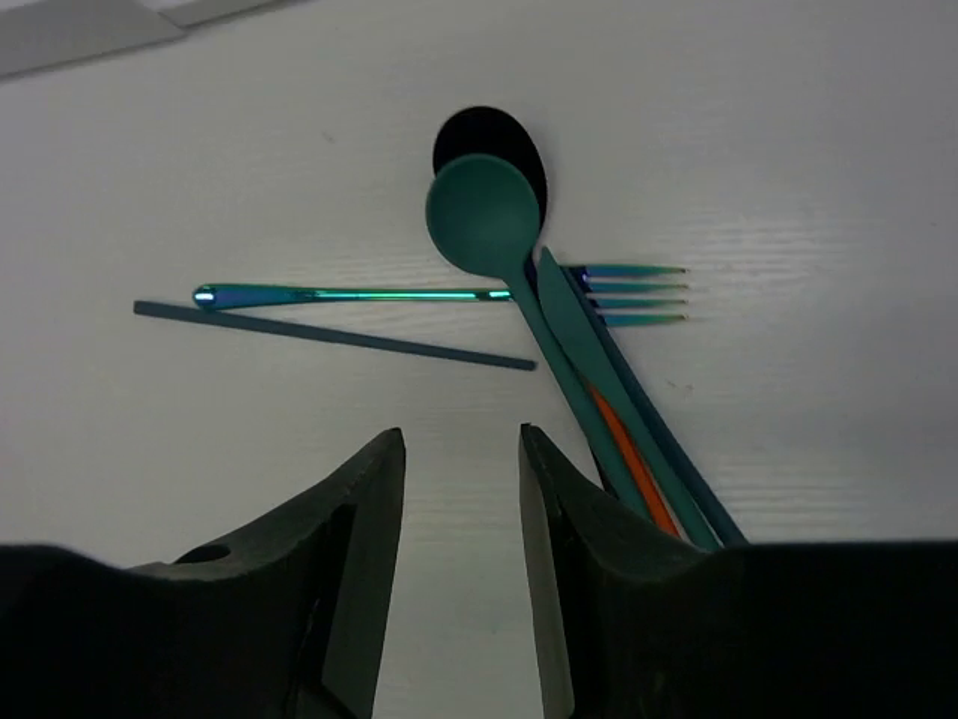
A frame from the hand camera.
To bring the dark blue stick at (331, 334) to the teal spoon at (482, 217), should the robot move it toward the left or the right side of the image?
right
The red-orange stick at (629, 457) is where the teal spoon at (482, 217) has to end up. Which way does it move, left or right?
right
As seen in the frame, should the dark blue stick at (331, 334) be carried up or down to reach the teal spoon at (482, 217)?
up
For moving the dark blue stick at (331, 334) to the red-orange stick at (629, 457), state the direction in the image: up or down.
down
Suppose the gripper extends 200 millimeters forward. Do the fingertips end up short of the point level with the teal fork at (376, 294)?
no
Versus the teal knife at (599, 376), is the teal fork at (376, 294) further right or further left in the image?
left
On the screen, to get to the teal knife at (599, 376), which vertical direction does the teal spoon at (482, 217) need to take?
down
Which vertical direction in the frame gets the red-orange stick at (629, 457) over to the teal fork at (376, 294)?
up
